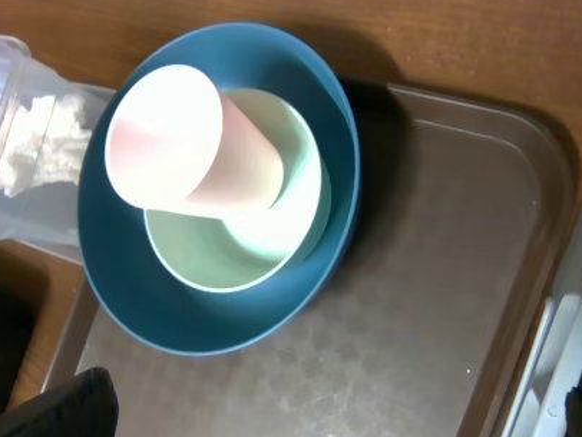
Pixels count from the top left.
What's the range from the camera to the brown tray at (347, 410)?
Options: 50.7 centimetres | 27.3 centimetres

27.3 centimetres

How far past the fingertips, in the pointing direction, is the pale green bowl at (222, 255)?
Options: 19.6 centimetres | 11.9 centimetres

19.6 centimetres

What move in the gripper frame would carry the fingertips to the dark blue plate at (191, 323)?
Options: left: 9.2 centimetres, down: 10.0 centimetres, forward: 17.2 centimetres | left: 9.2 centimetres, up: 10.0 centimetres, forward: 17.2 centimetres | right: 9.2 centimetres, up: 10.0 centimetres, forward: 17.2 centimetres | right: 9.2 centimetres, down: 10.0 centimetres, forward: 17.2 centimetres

left: 9.2 centimetres, down: 10.0 centimetres, forward: 17.2 centimetres

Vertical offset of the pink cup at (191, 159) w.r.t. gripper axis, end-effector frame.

up: 1.1 centimetres

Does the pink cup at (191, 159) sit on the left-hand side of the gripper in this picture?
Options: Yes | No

Yes

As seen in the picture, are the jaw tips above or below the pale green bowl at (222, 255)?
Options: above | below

below

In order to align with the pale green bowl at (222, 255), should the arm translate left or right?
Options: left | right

left

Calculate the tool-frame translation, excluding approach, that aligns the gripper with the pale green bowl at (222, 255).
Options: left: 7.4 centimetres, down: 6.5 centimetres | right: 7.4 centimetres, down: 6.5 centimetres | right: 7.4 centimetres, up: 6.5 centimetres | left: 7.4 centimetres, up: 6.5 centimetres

left: 7.4 centimetres, down: 6.5 centimetres

